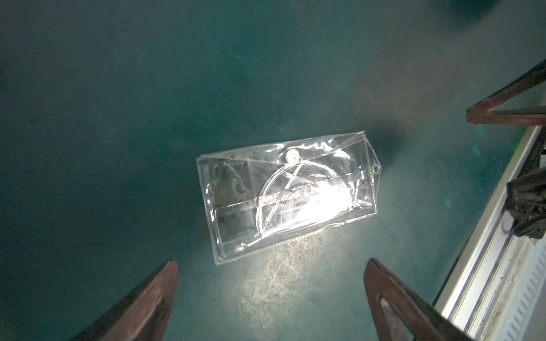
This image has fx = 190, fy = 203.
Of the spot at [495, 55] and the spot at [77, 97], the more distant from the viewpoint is the spot at [495, 55].
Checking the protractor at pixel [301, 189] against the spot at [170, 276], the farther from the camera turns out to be the protractor at pixel [301, 189].
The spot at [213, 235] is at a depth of 16.5 centimeters.
